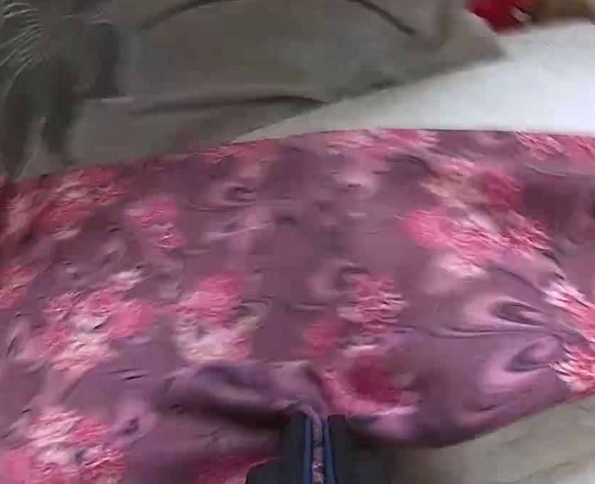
Input: farther from camera: the point at (339, 480) than the point at (154, 110)?
Output: no
Input: farther from camera: the point at (136, 220) than the point at (500, 225)?
Output: yes
Input: How far off is the point at (47, 204) from whoever took this picture?
Output: about 237 millimetres
Input: Estimate the distance between the camera and the point at (563, 73).
Output: about 236 millimetres
Input: What's the z-distance of the point at (370, 24) from the camera?
Output: about 240 millimetres
Input: dist the point at (47, 204) to the point at (339, 480)?
Output: about 235 millimetres
